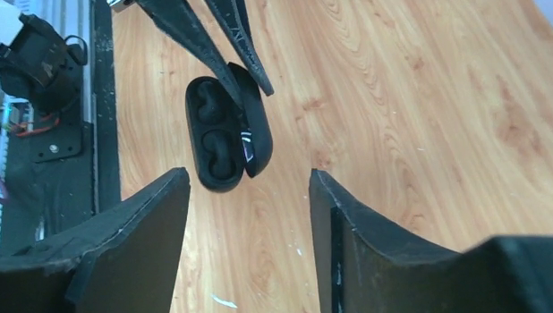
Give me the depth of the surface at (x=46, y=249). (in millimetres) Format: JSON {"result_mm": 73}
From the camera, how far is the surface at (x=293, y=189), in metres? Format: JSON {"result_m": 0.512}
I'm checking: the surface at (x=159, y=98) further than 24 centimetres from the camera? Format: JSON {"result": true}
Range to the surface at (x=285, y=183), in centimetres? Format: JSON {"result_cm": 51.5}
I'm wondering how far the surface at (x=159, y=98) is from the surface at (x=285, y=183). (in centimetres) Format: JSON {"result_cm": 22.9}
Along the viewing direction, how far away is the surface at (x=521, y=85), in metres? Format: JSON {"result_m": 0.580}
